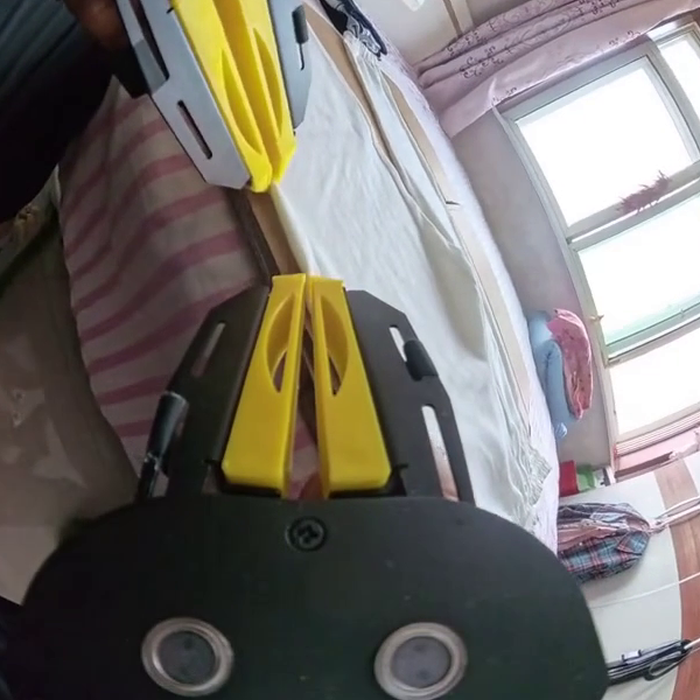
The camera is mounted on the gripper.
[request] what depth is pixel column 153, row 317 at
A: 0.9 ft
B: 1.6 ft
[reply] A
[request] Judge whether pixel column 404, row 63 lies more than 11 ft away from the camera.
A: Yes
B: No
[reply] B
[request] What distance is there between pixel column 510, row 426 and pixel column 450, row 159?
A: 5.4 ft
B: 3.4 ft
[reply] A
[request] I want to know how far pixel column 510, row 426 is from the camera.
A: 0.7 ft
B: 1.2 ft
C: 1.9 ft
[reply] C
